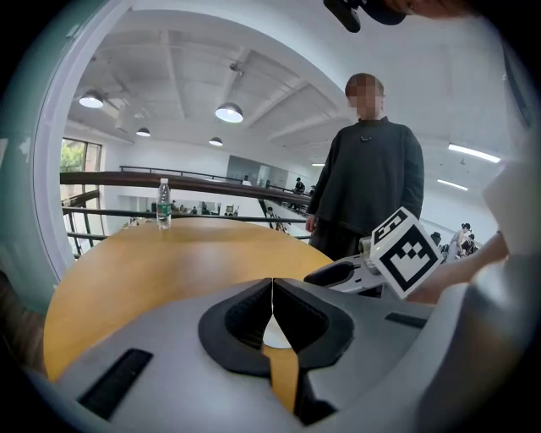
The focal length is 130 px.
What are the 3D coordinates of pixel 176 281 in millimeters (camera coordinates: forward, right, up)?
(268, -249, -173)

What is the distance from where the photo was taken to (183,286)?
0.262m

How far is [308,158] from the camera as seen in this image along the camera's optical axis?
21.746 feet

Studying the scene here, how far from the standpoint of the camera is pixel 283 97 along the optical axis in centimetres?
276.8

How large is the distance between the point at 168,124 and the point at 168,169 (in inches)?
73.92

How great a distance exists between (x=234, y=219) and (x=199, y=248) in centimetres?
42.4

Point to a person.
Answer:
(372, 178)

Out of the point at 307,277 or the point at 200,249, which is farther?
the point at 200,249

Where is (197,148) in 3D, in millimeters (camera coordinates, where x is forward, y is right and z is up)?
(4753, -3224, 2927)

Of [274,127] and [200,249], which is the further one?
[274,127]

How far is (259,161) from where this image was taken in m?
6.271

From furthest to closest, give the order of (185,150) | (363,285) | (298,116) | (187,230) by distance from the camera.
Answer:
(185,150) → (298,116) → (187,230) → (363,285)

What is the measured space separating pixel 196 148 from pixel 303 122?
4516mm

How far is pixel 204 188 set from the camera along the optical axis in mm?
694

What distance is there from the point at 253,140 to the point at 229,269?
6.525 m

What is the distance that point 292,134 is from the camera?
4888mm

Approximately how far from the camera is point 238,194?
81.3cm

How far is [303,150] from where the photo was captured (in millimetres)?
6144
